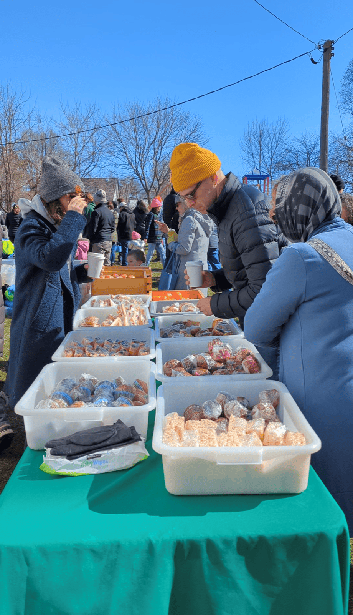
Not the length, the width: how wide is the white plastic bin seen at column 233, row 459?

About 0.40 meters.

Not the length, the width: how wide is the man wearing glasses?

About 0.43 meters.

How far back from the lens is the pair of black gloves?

About 1.55 meters.

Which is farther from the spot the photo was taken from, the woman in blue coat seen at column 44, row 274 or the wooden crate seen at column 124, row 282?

The wooden crate.

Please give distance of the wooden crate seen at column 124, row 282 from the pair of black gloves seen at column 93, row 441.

About 2.47 meters.

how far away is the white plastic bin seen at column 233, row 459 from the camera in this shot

About 1.39 meters.

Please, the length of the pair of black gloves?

About 0.26 meters.

